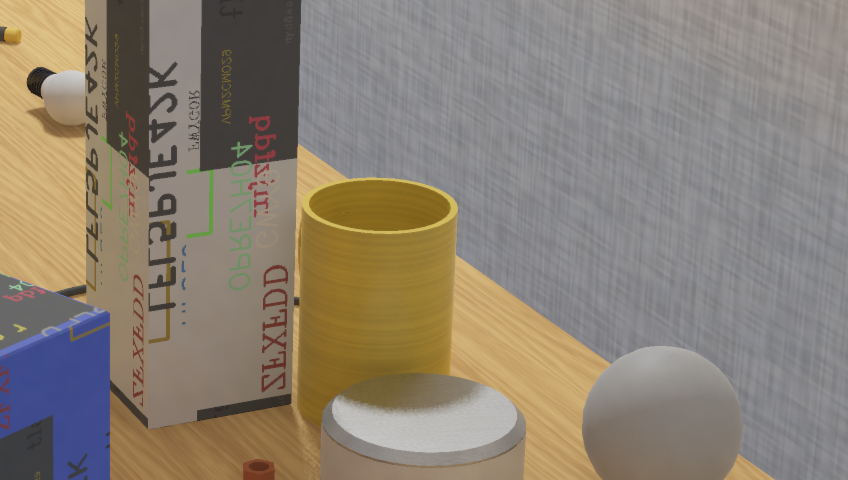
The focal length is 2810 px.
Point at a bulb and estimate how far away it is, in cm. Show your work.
Pixel: (60, 94)
Edge pixels: (56, 73), (56, 120)
Size in the image = 120 - 73 = 47 px
True size ~ 2.6 cm
Depth = focal length * true size / size in the image = 2810 * 2.6 / 47 = 155.4 cm
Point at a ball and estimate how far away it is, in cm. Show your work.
Pixel: (662, 418)
Edge pixels: (583, 412), (741, 412)
Size in the image = 741 - 583 = 158 px
True size ~ 6.5 cm
Depth = focal length * true size / size in the image = 2810 * 6.5 / 158 = 115.6 cm
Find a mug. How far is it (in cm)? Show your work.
Pixel: (373, 285)
Edge pixels: (299, 302), (452, 303)
Size in the image = sqrt((452 - 299)**2 + (303 - 302)**2) = 153 px
True size ~ 6.6 cm
Depth = focal length * true size / size in the image = 2810 * 6.6 / 153 = 121.2 cm
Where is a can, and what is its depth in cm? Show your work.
Pixel: (422, 431)
Edge pixels: (321, 426), (525, 426)
Size in the image = 525 - 321 = 204 px
True size ~ 8.4 cm
Depth = focal length * true size / size in the image = 2810 * 8.4 / 204 = 115.7 cm
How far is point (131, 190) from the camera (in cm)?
119.3
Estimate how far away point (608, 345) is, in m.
1.734
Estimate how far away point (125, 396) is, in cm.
123.6
